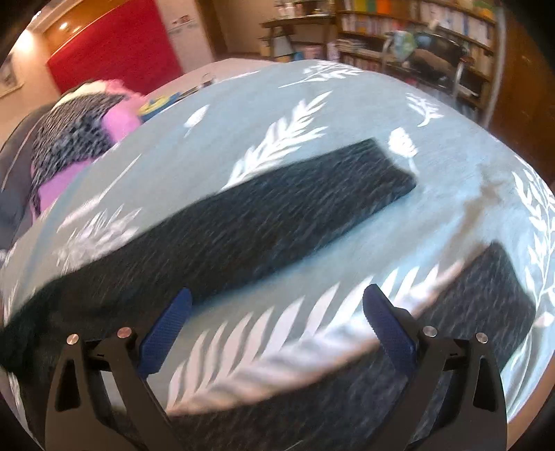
Q1. Estimate, in the real 3D scene, the distance from the spot at column 309, row 196 to the spot at column 360, row 277. (in centimeters) Round it.
A1. 11 centimetres

Q2. How much farther into the scene does the spot at column 330, row 135 lie than the spot at column 126, row 294? (in centimeters) Round it.
A2. 9 centimetres

Q3. From the spot at column 284, row 57, how far is the spot at column 330, row 135? (in centimeters) Round it.
A3. 322 centimetres

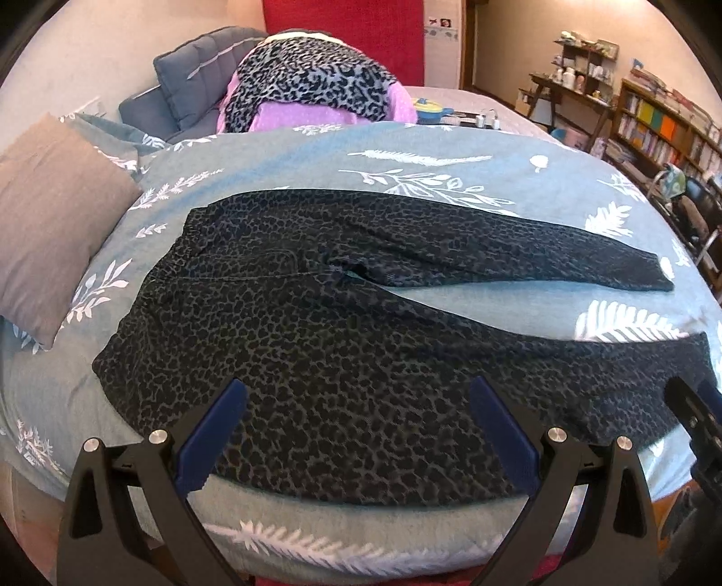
Q4. Estimate, in the real 3D scene, the distance from the spot at column 252, row 246 to the spot at column 291, row 496. (in centimeters) Round it.
A4. 30 centimetres

Q5. From the spot at column 520, row 116, how far is the spot at column 465, row 287? (in centimeters) Round it.
A5. 214 centimetres

